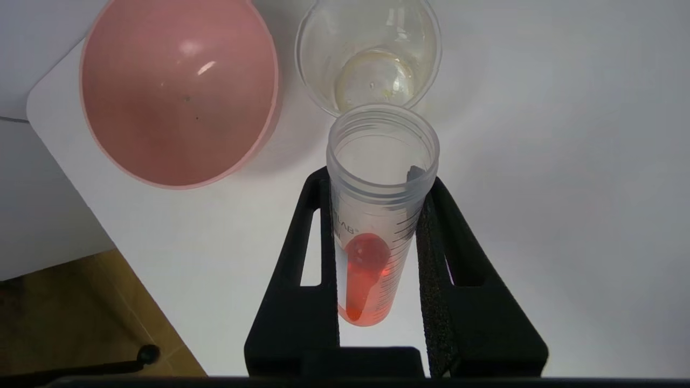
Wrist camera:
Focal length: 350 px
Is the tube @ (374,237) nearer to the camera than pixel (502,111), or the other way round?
the tube @ (374,237)
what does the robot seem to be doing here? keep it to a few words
handling or pouring red liquid
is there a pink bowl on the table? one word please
yes
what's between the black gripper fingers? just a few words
a clear plastic tube
